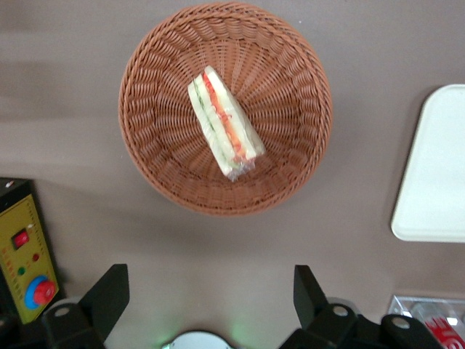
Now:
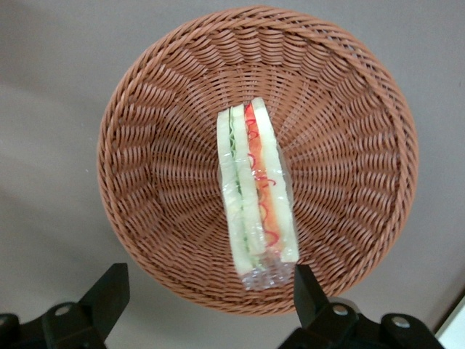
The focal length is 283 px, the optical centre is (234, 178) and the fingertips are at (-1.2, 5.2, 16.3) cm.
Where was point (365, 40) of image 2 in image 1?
out of view
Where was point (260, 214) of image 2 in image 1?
[228, 138]
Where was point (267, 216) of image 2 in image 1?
[231, 137]
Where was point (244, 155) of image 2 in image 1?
[209, 106]
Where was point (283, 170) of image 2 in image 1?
[234, 106]
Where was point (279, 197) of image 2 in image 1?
[235, 123]
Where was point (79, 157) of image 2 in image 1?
[113, 149]
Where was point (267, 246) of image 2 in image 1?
[236, 153]
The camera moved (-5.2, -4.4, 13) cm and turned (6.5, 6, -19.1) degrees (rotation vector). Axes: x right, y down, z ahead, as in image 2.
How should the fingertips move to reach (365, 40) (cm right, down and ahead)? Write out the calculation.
Match in image 1: out of view, so can't triangulate
Depth: about 27.0 cm
Right of the camera: about 12.6 cm
Down from the camera: about -13.3 cm
From the fingertips = (right, down, depth) - fingertips = (12.6, -13.3, 27.0) - (-1.2, 5.2, 16.3) = (13.8, -18.5, 10.7) cm
Between the fingers? no
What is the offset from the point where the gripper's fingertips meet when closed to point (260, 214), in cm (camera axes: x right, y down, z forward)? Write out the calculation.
Match in image 1: (228, 138)
Lens distortion: small
Without the rotation = (228, 138) rotated by (-6.5, -6, 19.1) degrees = (207, 165)
Shift in x = 207 - 260 = -53 px
Pixels from centre = 207 - 234 = -27 px
Depth = (focal length * move right - pixels from centre * move ahead) / shift = (283 * (-5.2) - (-27) * 13) / (-53) = (-1471.6 - (-351)) / (-53) = -1120.6 / (-53) = 21.1 cm
Right of the camera = (x - centre x) * depth / focal length = (260 - 234) * 21.1 / 283 = 1.9 cm
Down from the camera = (y - centre y) * depth / focal length = (214 - 178) * 21.1 / 283 = 2.7 cm
From the fingertips = (right, down, depth) - fingertips = (1.9, 2.7, 21.1) - (-1.2, 5.2, 16.3) = (3.1, -2.5, 4.8) cm
Between the fingers? no
